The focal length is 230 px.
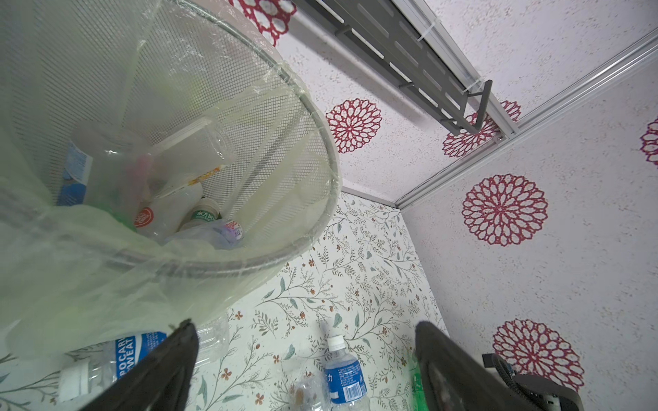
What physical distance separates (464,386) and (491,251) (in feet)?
2.602

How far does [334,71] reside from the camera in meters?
0.466

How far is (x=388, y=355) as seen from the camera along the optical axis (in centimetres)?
51.2

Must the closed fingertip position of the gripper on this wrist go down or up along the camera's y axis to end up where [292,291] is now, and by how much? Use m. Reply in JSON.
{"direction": "down", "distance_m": 0.112}

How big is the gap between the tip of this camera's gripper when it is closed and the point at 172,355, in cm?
5.1

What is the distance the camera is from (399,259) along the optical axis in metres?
0.715

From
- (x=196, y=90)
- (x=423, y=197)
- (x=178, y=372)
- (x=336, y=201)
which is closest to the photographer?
(x=178, y=372)

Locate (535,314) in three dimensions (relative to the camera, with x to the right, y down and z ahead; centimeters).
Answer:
(58.1, 27.1, 59.9)

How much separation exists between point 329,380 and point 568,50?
801 mm

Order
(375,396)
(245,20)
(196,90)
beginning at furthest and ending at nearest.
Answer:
(375,396) → (196,90) → (245,20)

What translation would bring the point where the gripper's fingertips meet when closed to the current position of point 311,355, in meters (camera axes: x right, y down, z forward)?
(-0.003, 0.206, 0.318)

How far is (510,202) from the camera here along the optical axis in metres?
0.667

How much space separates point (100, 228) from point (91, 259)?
13 millimetres

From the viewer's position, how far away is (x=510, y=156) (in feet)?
2.231

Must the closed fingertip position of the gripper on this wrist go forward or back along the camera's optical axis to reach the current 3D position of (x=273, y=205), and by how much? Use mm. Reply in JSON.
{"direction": "forward", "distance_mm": 211}

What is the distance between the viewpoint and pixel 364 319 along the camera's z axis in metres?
0.520

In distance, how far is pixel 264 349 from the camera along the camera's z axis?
1.227 ft

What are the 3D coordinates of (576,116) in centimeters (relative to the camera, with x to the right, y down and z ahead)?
(67.5, -20.8, 58.8)

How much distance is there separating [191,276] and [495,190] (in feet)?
2.791

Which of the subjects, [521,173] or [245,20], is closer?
[245,20]

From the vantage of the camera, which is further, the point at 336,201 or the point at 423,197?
the point at 423,197

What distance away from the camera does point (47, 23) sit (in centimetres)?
16.4

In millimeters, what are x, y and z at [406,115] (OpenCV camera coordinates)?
(239, -211, 587)

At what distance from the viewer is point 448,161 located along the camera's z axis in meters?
0.769

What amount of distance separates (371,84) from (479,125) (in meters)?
0.241

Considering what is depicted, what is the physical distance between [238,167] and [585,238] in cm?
80.7
